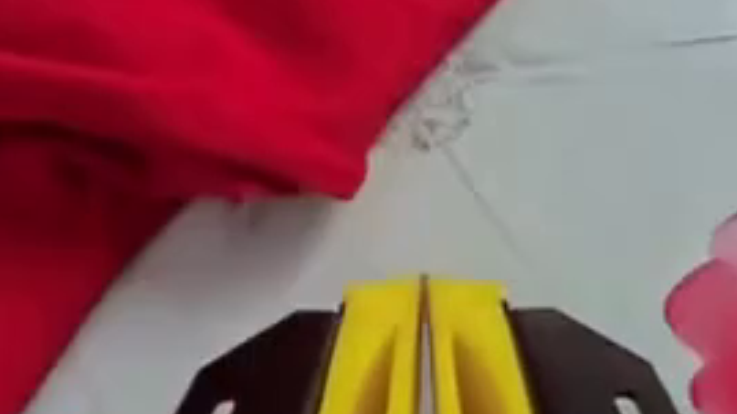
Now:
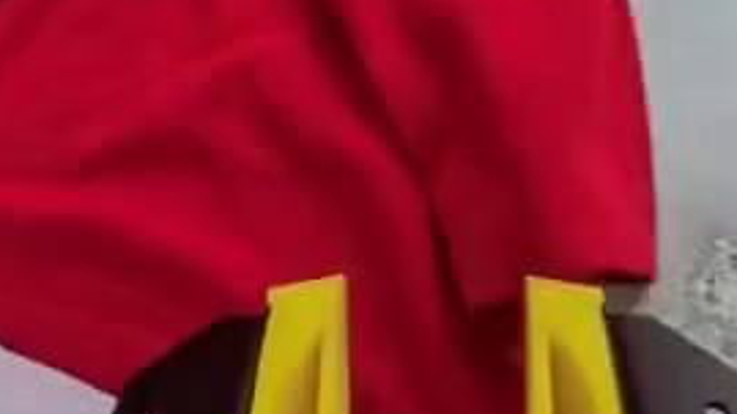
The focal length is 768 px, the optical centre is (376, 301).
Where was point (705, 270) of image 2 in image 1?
out of view
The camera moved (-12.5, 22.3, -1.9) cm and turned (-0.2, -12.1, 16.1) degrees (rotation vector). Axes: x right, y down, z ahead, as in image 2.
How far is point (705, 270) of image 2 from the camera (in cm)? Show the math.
In image 1: out of view, so can't triangulate
Depth by eye ≈ 20.9 cm
